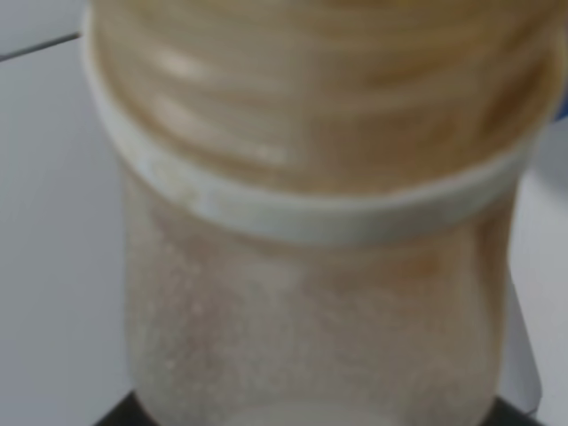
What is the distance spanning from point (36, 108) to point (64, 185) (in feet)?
0.17

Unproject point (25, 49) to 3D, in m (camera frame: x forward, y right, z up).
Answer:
(0.372, -0.181, 0.114)

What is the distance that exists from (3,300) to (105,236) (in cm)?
7.4

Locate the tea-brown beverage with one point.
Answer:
(303,116)

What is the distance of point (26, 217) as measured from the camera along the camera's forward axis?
0.35 m

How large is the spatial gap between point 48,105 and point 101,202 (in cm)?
7.2

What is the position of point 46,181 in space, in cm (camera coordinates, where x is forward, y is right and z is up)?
(35.7, -15.9, 2.3)

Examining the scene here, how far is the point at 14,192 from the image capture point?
352 mm

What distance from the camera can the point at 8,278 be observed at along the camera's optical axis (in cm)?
34.9

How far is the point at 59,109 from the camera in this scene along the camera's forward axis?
35.9cm

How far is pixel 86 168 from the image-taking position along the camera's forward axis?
36.3 cm

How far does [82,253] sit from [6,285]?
0.163ft

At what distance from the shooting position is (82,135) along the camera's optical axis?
36.3 centimetres

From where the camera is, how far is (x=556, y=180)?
1.025ft

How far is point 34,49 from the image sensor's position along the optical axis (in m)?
0.37

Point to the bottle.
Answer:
[310, 265]
